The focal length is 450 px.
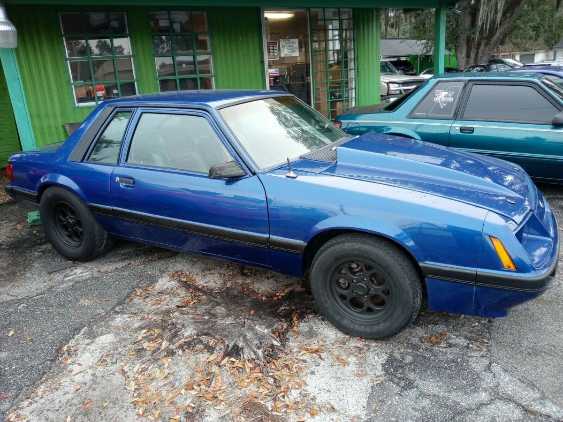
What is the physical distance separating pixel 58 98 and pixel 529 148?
6.86 m

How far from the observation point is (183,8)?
787 cm

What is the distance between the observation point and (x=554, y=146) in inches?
187

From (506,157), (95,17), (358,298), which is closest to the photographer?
(358,298)

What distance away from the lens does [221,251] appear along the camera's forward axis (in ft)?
11.0

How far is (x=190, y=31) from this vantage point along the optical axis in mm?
8062

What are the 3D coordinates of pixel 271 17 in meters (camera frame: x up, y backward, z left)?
(3.94, -9.05, 0.20)

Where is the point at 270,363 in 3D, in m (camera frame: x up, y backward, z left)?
(-0.93, -2.71, 0.06)

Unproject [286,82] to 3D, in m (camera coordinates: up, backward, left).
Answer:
(2.76, -9.53, -0.11)

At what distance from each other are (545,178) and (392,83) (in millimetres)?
10143

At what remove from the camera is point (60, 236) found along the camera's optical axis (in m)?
4.32

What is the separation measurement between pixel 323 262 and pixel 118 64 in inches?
250

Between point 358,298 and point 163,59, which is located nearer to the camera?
point 358,298

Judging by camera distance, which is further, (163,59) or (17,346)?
(163,59)

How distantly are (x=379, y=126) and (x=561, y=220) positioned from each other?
7.48 ft

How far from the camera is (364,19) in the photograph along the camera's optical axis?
33.4ft

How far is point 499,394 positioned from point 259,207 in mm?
1773

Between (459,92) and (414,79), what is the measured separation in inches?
393

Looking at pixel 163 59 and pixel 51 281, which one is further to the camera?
pixel 163 59

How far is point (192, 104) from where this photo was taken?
3.42m

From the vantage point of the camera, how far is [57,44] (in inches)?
277

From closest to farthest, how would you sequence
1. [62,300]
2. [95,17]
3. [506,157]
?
[62,300]
[506,157]
[95,17]

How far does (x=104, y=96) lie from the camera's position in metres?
7.58
